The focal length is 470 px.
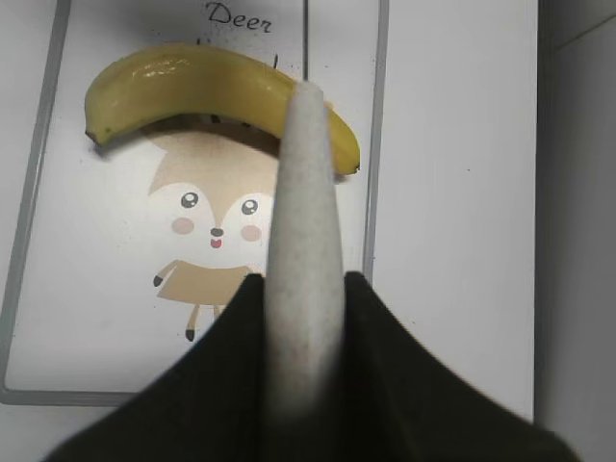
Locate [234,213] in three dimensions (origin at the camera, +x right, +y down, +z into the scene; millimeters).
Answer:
(-51, 0, 315)

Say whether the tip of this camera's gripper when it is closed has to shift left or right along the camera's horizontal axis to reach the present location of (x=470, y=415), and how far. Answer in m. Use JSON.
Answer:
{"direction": "right", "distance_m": 0.023}

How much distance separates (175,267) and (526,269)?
26.3 centimetres

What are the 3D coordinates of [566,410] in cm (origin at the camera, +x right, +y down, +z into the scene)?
(19.0, 14.7, 35.4)

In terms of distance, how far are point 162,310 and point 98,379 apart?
0.171ft

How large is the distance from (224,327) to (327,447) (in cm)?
2.8

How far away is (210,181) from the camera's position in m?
0.314

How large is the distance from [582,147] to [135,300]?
345 millimetres

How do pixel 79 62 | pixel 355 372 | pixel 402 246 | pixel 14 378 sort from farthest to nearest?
pixel 402 246
pixel 79 62
pixel 14 378
pixel 355 372

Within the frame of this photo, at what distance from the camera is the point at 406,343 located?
0.280 ft

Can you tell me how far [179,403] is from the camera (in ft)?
0.221

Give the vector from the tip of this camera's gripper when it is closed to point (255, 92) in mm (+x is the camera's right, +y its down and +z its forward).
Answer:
(-32, -98, 166)

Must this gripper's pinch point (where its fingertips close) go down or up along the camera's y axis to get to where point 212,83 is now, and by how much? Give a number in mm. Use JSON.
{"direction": "up", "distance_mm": 103}

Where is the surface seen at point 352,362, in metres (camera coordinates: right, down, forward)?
(0.008, 0.030, 0.094)

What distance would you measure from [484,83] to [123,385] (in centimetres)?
33.9

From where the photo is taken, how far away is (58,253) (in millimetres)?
286

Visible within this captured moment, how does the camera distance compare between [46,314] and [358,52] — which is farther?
[358,52]

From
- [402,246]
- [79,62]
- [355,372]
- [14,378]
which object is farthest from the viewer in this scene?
[402,246]

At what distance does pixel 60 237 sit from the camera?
11.33 inches

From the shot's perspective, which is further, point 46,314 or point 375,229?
point 375,229

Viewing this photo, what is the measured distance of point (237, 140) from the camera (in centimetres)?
32.2

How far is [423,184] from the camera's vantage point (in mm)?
356

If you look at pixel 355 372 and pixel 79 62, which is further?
pixel 79 62

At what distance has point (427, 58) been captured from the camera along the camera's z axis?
0.370 metres

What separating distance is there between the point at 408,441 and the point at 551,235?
0.372m

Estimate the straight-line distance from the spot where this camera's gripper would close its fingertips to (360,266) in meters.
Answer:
0.217

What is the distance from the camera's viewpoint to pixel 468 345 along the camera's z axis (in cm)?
34.9
